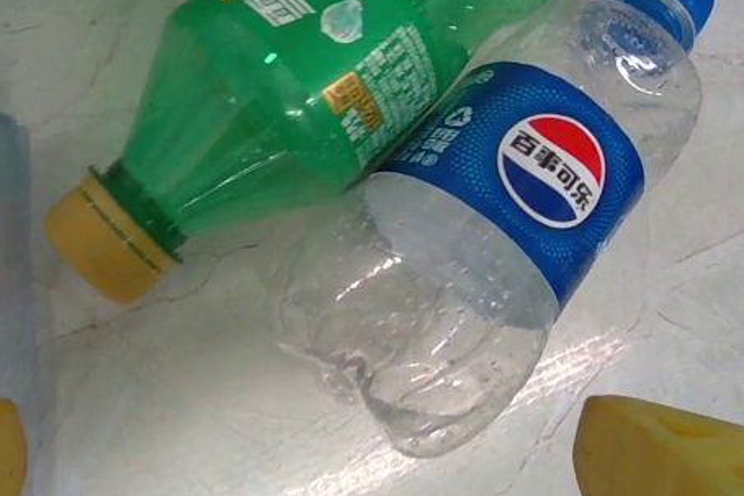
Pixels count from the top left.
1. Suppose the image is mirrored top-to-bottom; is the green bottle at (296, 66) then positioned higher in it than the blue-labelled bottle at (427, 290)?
no
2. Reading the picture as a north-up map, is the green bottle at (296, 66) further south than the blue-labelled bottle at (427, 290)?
no
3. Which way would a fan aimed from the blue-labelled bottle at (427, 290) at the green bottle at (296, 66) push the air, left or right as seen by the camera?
left
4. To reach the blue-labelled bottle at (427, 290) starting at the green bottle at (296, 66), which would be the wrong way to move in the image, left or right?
left
